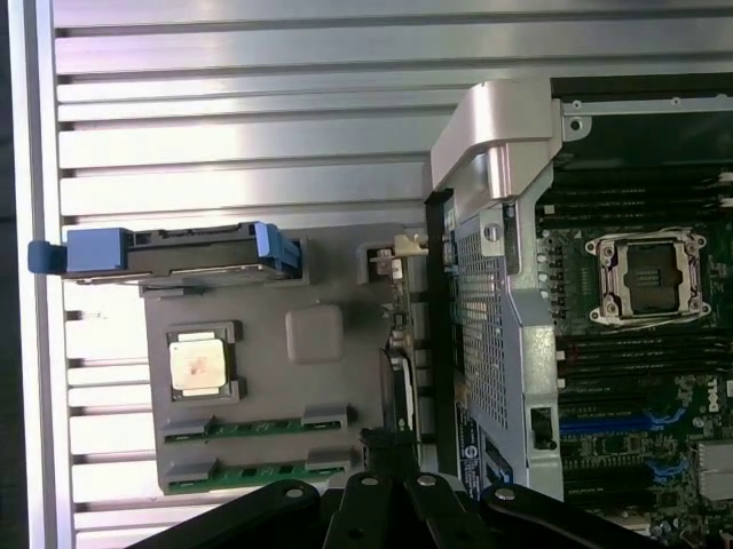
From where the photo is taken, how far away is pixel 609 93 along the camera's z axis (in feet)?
0.712

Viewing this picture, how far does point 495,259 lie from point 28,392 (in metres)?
0.387

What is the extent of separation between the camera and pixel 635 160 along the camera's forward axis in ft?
1.139

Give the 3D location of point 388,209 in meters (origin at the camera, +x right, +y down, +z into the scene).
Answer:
(0.020, -0.059, 0.382)

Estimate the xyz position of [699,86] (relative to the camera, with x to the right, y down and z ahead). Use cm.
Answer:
(16.4, -9.5, 21.9)

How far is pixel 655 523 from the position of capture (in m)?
0.364

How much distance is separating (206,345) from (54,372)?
137 millimetres

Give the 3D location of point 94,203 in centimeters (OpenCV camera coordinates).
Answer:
(-22.7, -6.5, 37.5)

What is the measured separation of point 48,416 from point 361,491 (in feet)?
1.259

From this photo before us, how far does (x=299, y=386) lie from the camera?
36.9 cm

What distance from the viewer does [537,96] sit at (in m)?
0.215

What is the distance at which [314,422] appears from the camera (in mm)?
349

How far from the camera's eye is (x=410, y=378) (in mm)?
299

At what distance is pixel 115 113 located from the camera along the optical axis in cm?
37.9

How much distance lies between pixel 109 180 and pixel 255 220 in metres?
0.128

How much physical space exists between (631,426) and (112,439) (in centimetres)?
42.6

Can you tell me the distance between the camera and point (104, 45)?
379 millimetres

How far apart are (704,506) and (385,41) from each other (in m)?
0.471
